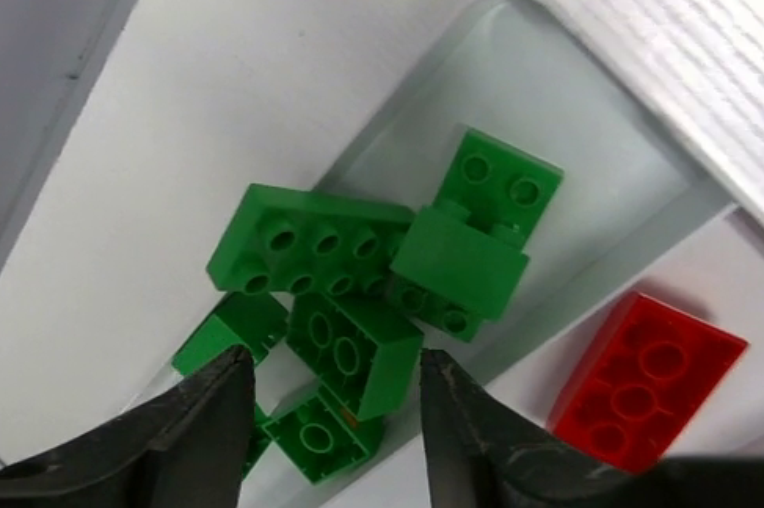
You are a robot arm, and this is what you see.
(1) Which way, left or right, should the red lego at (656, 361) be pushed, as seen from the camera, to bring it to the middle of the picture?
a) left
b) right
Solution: a
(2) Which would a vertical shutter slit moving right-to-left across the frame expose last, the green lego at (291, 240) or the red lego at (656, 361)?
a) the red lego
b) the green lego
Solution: b
